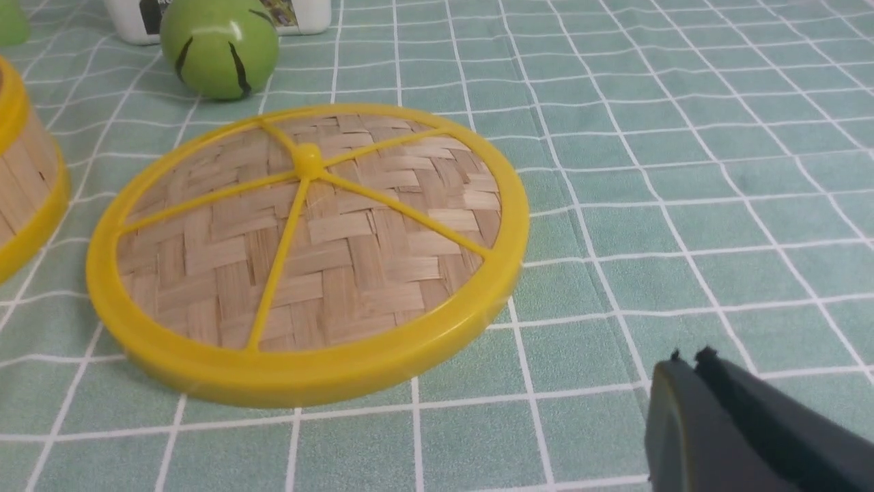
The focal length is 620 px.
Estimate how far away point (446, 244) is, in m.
0.280
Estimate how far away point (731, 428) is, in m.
0.089
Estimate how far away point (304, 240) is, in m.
0.280
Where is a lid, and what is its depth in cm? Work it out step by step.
Position in the image: (307, 253)
Endpoints: (92, 302), (528, 209)
Apparent span = sqrt((528 - 92)^2 + (302 - 209)^2) = 446 px
Physical span: about 20.1 cm
Distance from the camera = focal length * physical span / apparent span = 620 * 20.1 / 446 = 27.9 cm
